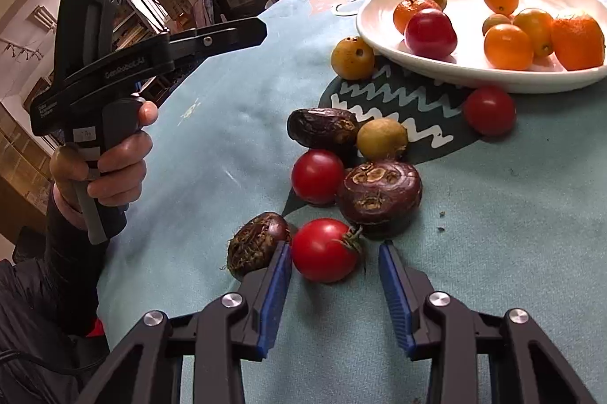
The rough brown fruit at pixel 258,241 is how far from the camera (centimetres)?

About 12.3 cm from the camera.

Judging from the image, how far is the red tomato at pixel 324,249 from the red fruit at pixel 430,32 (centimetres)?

Looks like 15.6 cm.

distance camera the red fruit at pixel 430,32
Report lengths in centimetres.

The camera is 16.0 cm from the red fruit at pixel 430,32.

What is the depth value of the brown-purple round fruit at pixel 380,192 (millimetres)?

122 mm, roughly.

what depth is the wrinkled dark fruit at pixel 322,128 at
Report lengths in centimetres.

About 14.9 cm.

